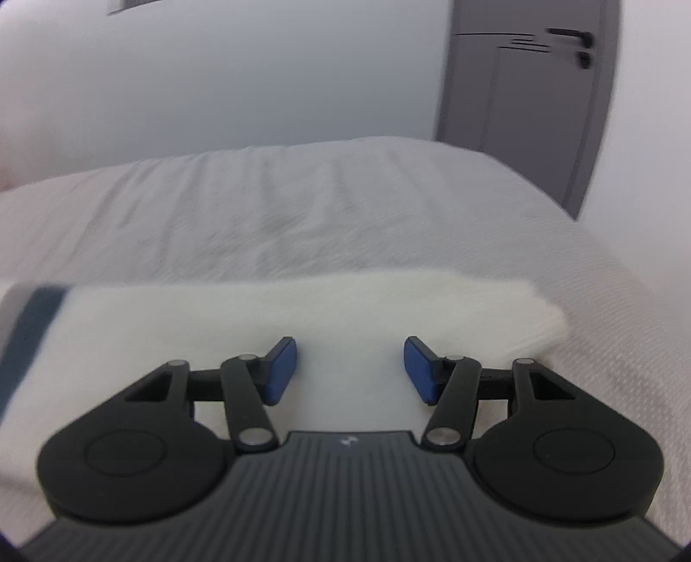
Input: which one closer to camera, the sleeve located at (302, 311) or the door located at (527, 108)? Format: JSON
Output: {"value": "sleeve"}
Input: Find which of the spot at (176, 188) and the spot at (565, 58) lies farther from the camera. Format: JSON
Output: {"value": "spot at (565, 58)"}
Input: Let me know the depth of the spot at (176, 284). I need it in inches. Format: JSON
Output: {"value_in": 8}
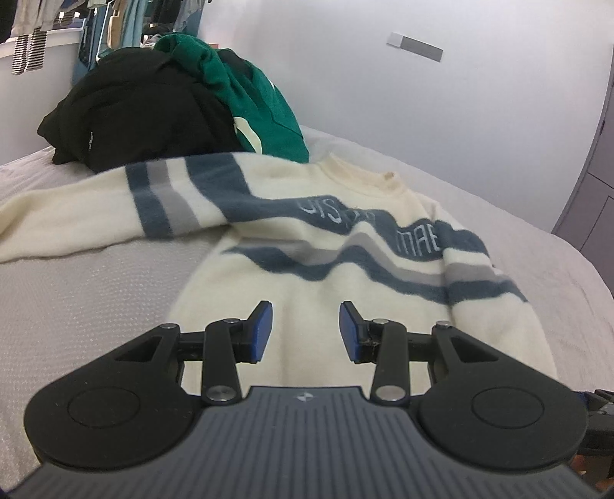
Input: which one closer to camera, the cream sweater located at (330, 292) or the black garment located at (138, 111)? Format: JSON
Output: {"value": "cream sweater"}
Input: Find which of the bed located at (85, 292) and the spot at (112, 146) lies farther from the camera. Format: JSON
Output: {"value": "spot at (112, 146)"}
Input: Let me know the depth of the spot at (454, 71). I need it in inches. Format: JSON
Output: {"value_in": 50}
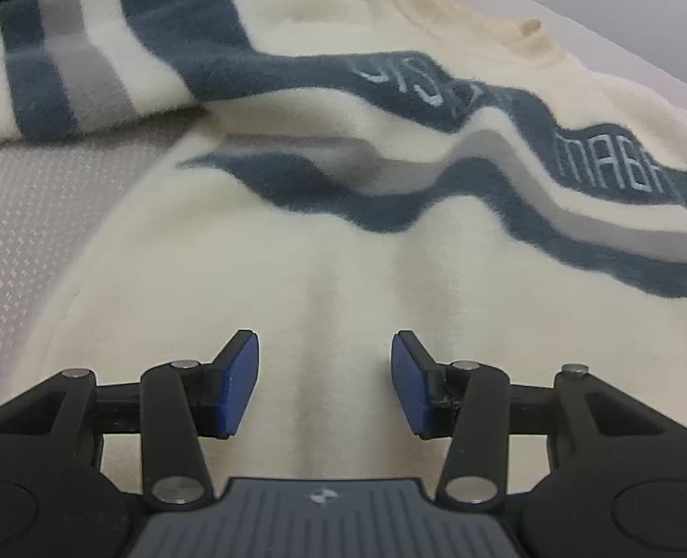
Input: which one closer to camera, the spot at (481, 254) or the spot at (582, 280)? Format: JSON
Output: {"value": "spot at (481, 254)"}
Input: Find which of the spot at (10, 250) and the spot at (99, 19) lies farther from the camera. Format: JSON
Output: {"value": "spot at (99, 19)"}
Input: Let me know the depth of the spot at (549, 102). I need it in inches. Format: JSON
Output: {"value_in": 15}
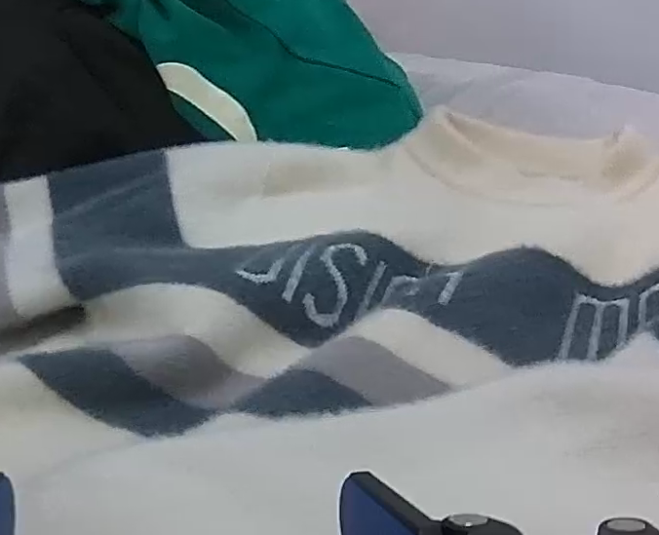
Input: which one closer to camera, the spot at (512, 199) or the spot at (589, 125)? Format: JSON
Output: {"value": "spot at (512, 199)"}
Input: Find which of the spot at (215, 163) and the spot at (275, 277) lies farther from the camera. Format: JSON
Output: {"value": "spot at (215, 163)"}
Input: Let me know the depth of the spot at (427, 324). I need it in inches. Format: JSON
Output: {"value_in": 13}
